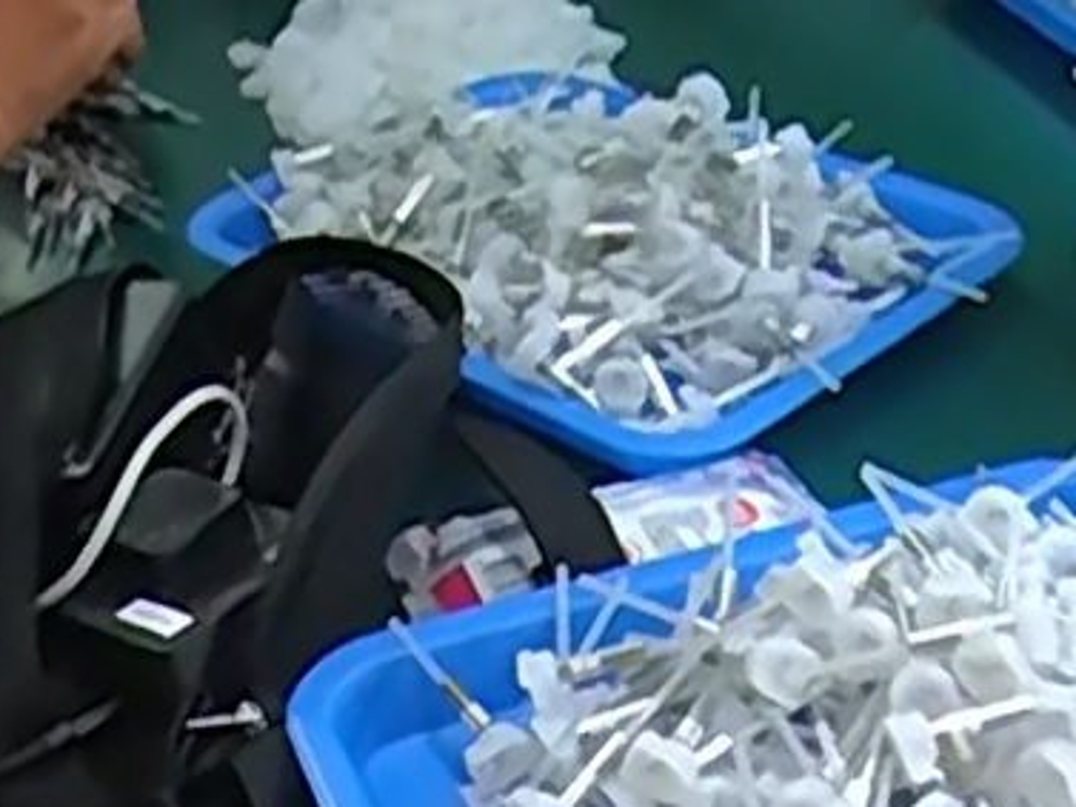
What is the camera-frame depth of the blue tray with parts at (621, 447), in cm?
70.2
